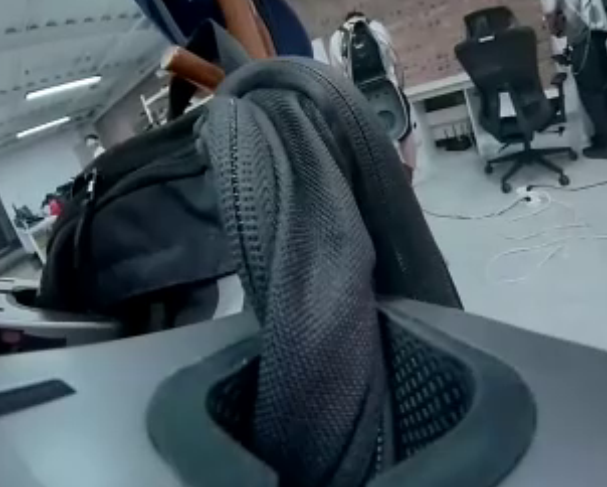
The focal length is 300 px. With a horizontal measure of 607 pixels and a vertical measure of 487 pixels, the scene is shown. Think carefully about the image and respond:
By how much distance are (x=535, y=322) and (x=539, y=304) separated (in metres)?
0.095

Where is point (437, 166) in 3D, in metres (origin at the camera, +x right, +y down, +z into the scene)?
(1.245, -0.681, 2.579)

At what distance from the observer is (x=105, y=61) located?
13.362 feet

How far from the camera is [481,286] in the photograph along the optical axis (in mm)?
1272

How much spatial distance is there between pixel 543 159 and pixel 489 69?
2.469 ft

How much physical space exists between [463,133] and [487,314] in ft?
7.351

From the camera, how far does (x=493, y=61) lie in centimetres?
130.3

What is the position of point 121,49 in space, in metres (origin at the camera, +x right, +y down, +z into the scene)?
(-2.954, -2.743, 3.759)

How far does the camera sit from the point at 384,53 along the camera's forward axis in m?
1.735

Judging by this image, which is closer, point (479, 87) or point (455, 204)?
point (479, 87)

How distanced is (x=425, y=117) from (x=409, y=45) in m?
0.802

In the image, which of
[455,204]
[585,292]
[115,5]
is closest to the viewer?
[585,292]

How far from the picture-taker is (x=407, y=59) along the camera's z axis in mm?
2604

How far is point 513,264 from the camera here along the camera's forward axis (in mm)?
1264

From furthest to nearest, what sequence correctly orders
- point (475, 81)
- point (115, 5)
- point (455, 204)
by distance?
point (115, 5)
point (455, 204)
point (475, 81)

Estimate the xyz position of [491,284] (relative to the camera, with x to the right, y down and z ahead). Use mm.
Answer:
(830, 228, 1248)

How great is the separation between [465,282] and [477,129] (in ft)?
5.364

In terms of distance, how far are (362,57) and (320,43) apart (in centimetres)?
101.8

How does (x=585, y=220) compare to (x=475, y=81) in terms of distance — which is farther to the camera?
(x=475, y=81)

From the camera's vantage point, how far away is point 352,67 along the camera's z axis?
71.09 inches

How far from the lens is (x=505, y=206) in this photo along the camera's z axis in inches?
63.85

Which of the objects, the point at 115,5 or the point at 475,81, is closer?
the point at 475,81

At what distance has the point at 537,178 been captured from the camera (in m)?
1.667
